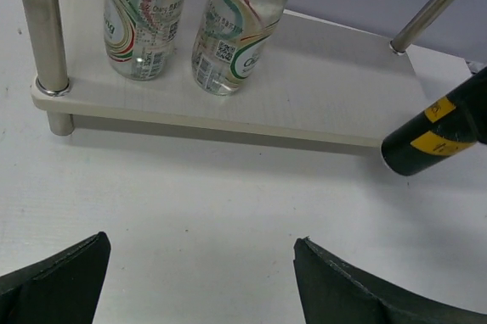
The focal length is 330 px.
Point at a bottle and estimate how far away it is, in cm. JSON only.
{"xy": [236, 26], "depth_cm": 27.7}
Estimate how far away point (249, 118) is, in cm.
35.7
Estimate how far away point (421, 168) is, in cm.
35.9
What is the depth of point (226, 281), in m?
0.345
